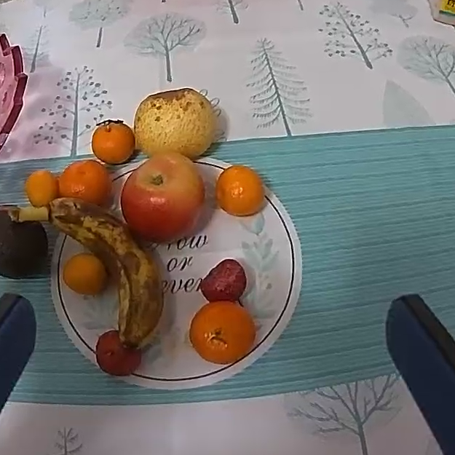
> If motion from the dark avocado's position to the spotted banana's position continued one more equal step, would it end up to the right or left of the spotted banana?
right
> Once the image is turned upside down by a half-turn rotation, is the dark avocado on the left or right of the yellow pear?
right
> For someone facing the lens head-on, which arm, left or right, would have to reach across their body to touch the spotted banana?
left
